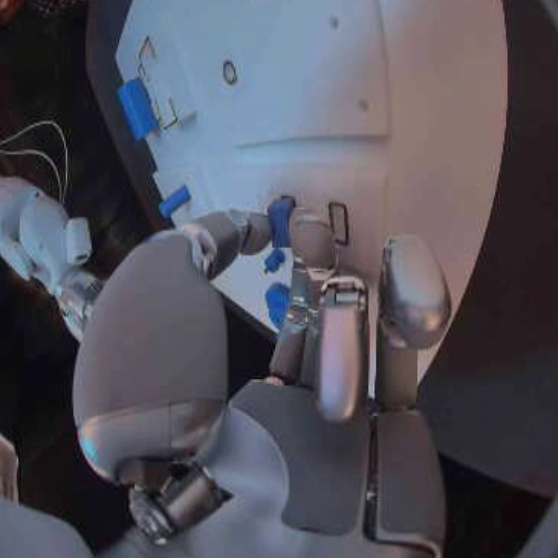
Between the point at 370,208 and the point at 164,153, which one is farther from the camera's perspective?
the point at 164,153

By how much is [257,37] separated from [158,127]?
7.52 inches

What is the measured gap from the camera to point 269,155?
12.8 cm

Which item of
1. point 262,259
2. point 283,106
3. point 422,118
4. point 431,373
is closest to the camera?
point 422,118

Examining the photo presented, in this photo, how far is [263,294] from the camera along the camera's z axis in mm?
268

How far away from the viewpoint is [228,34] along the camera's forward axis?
85 mm

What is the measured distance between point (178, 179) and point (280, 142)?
0.576 ft

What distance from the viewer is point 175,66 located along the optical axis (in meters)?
0.121

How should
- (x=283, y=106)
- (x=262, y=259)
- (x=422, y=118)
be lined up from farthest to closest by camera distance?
(x=262, y=259), (x=283, y=106), (x=422, y=118)

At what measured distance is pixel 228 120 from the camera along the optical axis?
127 mm

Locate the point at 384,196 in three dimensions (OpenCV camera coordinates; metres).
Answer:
(0.055, -0.033, 0.096)

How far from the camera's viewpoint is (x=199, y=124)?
0.508 ft

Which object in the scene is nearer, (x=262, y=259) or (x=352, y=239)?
(x=352, y=239)

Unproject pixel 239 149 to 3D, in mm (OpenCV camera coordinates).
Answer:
(-29, -79, 143)

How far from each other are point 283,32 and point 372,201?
8.2cm

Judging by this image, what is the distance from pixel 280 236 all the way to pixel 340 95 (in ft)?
0.250

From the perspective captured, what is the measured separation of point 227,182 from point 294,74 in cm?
10.9

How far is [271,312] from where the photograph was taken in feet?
0.755

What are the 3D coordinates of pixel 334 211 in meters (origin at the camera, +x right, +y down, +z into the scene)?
(0.033, -0.031, 0.117)

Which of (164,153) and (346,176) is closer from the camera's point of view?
(346,176)

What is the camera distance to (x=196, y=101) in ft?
0.459

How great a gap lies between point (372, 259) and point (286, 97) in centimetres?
8.8

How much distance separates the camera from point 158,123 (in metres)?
0.196
